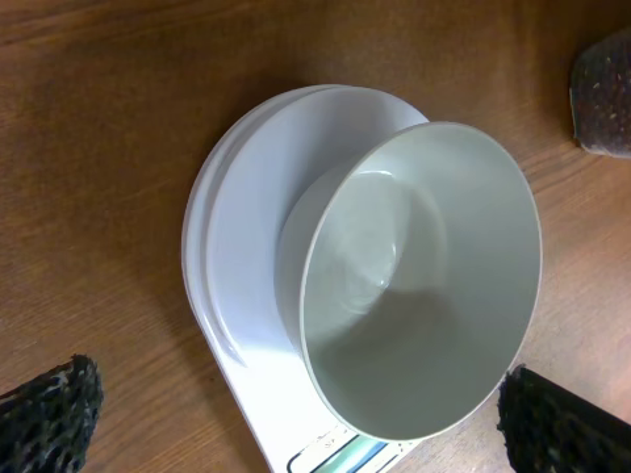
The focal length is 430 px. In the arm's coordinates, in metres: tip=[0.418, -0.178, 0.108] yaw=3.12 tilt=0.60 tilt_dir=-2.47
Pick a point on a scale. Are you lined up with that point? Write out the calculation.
Scale: pixel (317, 125)
Where the gripper would land if lowered vertically: (206, 304)
Offset right in the picture ≈ 0.045 m
Offset up in the picture ≈ 0.073 m
Picture right, in the arm's axes = (cos(yaw), sin(yaw)) = (cos(3.12), sin(3.12)) = (-1.000, 0.022)
Picture up, in the arm's axes = (-sin(yaw), cos(yaw)) = (-0.022, -1.000)
Move = offset right · picture right + offset up · picture up = 0.045 · (-1.000, 0.022) + 0.073 · (-0.022, -1.000) = (-0.047, -0.072) m
Target = tip + move = (0.418, -0.178) + (-0.047, -0.072) = (0.371, -0.250) m
Distance to move = √((-0.047)² + (-0.072)²) = 0.086 m
Lined up (within 0.02 m)? 0.086 ≥ 0.02, so no
